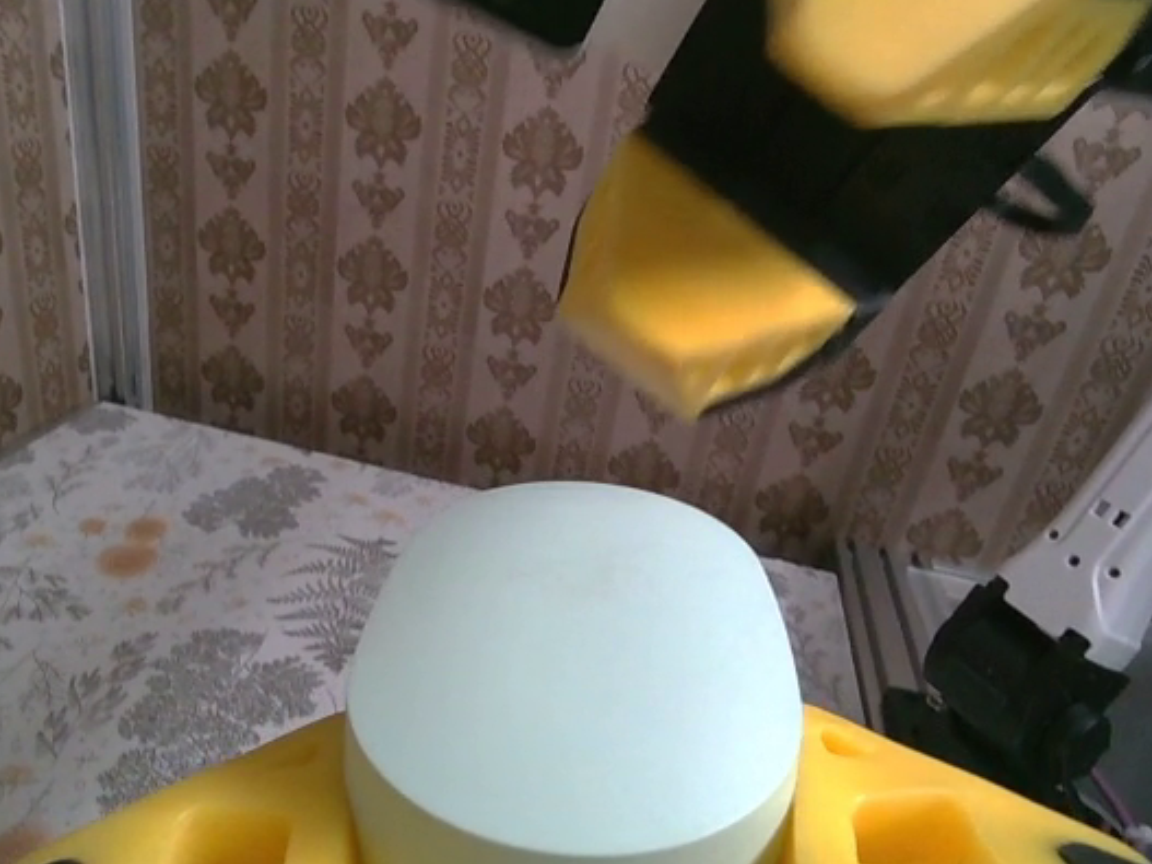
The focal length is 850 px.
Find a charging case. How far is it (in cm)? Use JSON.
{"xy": [573, 694], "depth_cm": 6.5}
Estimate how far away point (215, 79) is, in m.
0.739
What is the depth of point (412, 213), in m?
0.751
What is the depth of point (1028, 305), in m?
0.681
